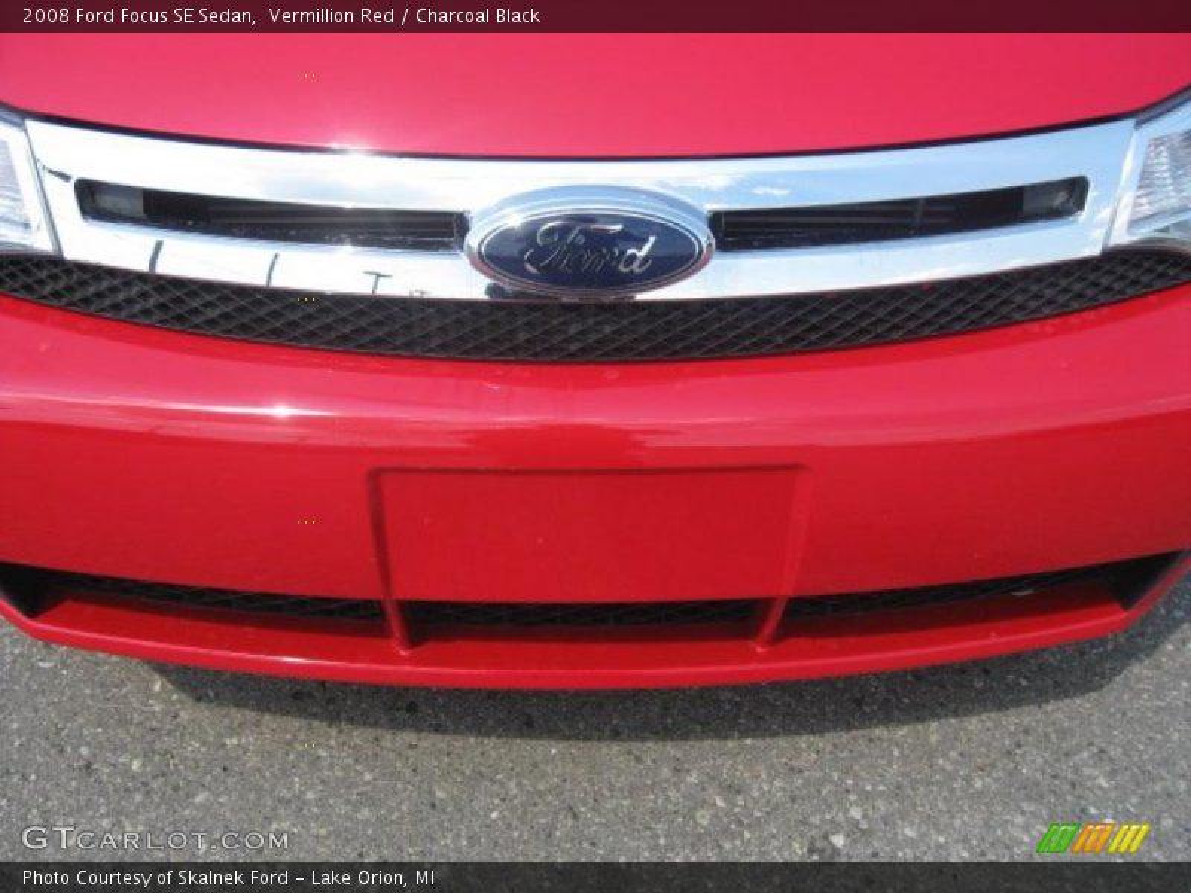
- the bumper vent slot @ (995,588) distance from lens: 143 cm.
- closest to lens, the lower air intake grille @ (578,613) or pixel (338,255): Pixel (338,255).
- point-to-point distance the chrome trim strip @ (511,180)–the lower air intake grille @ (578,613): 40 cm.
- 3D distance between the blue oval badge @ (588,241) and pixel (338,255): 18 cm.
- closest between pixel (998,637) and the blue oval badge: The blue oval badge.
